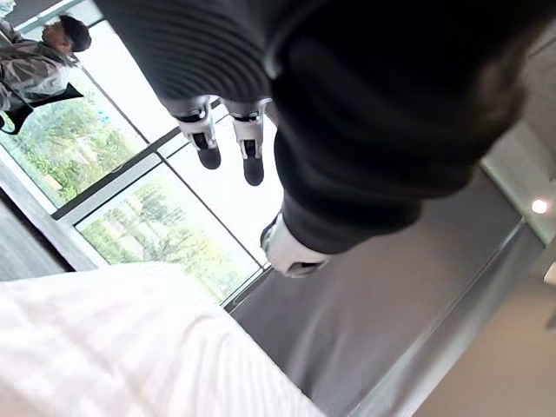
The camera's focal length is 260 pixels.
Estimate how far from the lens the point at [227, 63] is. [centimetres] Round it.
7 centimetres.
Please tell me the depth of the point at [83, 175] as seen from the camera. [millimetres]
2113 millimetres.
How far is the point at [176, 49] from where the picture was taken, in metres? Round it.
0.07 metres.
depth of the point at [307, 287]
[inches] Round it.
84 inches.
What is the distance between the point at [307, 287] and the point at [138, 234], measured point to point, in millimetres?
1451 millimetres.
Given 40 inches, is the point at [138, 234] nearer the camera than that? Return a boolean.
False
